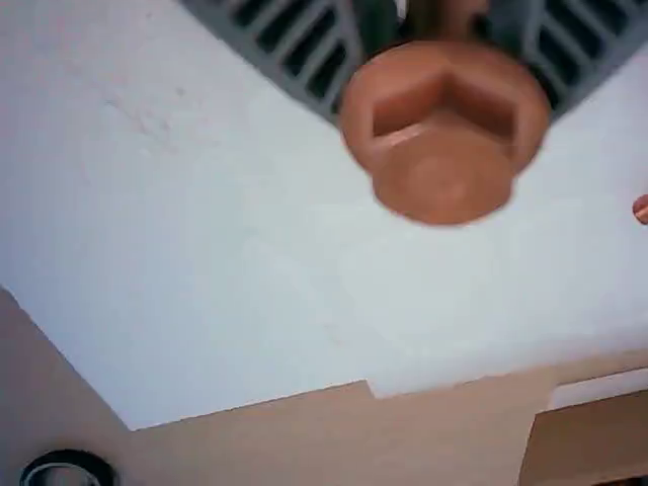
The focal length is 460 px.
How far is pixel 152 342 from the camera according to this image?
0.22 m

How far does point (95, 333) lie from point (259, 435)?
0.311ft

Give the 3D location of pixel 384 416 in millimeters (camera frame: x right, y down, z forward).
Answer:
(31, 88, 233)

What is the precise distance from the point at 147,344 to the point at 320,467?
10.8 cm

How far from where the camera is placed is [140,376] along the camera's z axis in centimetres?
22.4

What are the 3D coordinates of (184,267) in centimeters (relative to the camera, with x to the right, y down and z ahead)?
(-6.4, 1.1, 21.0)

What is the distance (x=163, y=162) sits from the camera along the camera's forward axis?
18.7 centimetres

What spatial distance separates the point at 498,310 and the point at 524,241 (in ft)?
0.12

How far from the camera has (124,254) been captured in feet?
0.68

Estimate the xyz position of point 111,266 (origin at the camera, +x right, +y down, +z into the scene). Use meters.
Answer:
(-0.096, 0.011, 0.208)

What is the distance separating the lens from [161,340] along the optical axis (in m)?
0.22

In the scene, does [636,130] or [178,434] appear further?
[178,434]

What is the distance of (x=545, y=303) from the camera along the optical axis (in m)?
0.21

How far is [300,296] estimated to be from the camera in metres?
0.21

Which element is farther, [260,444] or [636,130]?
[260,444]

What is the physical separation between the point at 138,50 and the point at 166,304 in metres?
0.11

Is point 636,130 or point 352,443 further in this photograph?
point 352,443

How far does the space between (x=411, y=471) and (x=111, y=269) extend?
0.18 metres

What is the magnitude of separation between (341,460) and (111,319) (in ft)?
0.44

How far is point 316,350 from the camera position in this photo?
0.23 metres

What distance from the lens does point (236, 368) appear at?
0.23m
